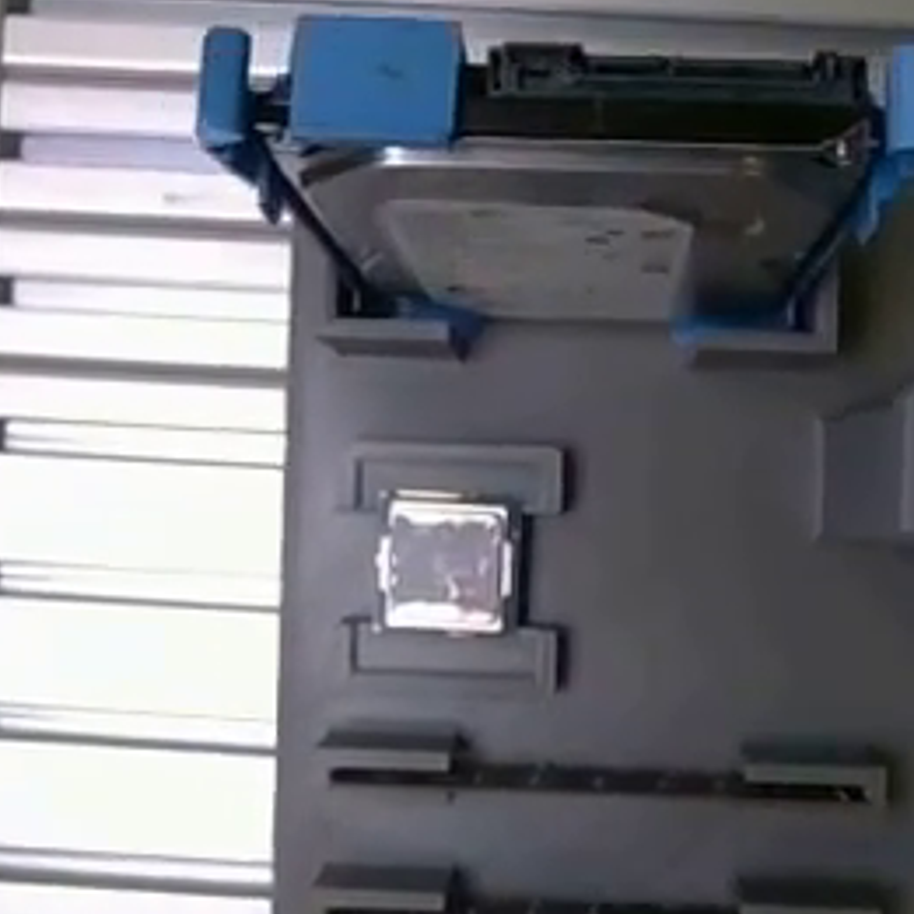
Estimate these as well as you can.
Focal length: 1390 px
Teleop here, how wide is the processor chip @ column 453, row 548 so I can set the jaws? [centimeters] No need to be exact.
4 cm.
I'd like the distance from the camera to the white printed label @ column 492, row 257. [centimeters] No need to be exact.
29 cm.
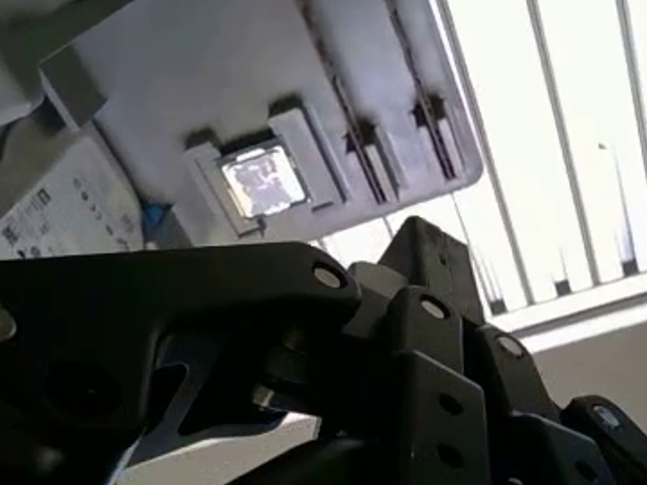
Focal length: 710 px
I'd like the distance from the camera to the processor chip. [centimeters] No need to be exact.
35 cm.
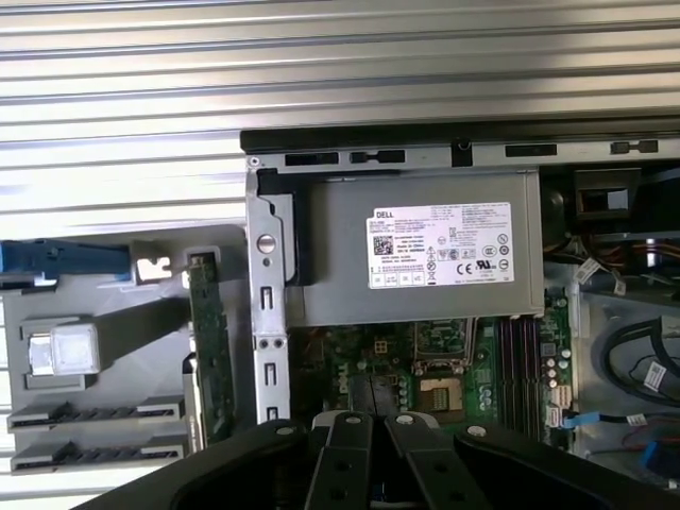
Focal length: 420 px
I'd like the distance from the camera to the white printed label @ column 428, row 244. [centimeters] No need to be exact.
22 cm.
